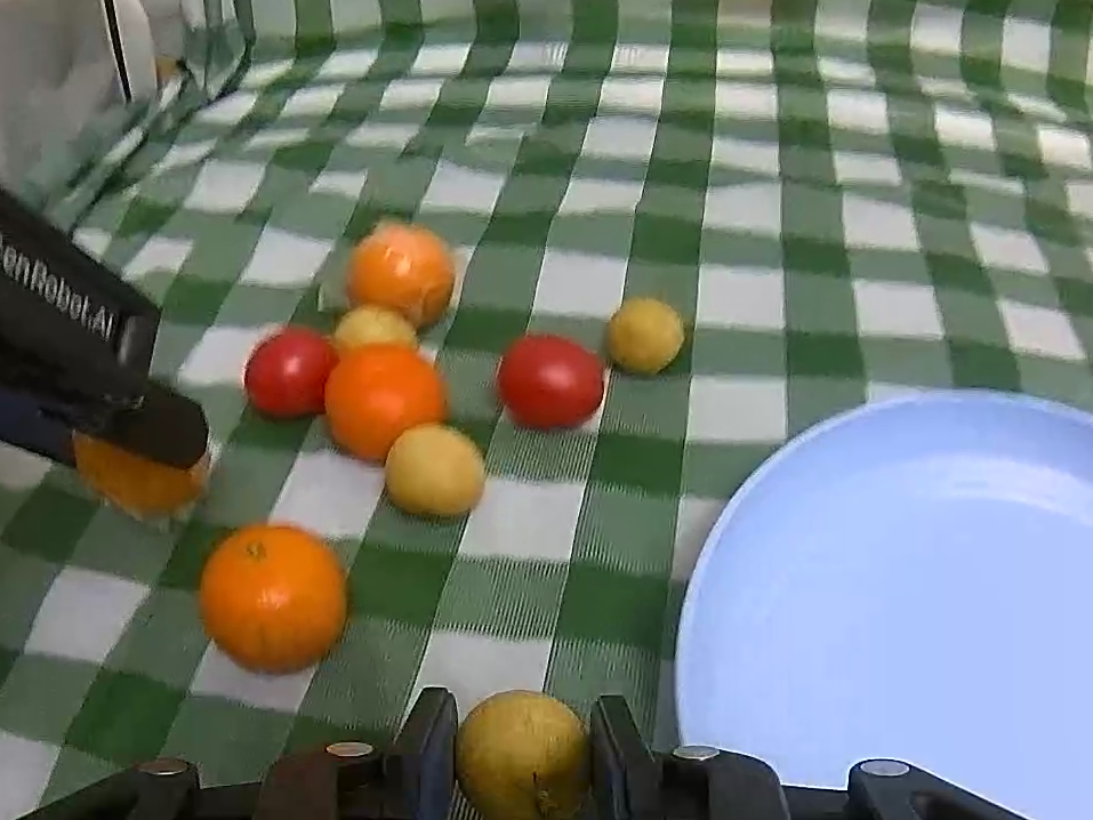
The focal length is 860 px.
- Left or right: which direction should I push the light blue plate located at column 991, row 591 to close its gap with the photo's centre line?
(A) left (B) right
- (A) left
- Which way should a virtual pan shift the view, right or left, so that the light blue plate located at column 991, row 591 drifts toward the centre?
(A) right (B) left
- (A) right
